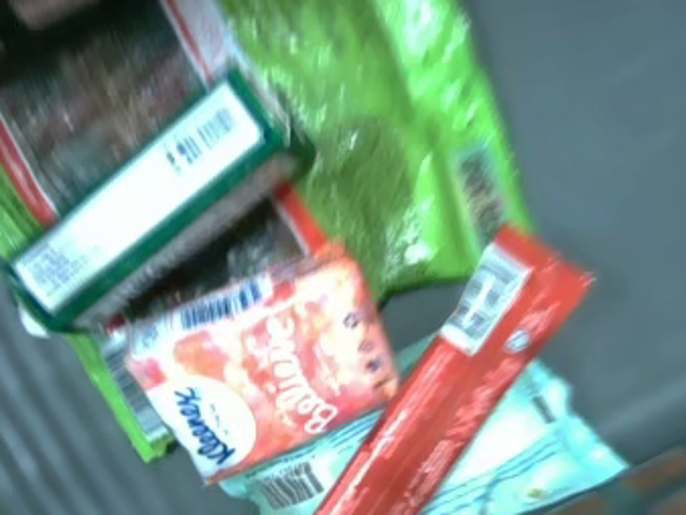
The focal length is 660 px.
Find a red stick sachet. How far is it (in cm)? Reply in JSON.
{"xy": [526, 288], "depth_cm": 20.3}
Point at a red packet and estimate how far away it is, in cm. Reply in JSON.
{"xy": [260, 363], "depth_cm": 19.5}
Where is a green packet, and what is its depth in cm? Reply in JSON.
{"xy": [538, 459], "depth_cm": 22.3}
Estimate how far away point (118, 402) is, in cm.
23.7
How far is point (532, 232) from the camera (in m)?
0.243
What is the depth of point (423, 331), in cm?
24.4
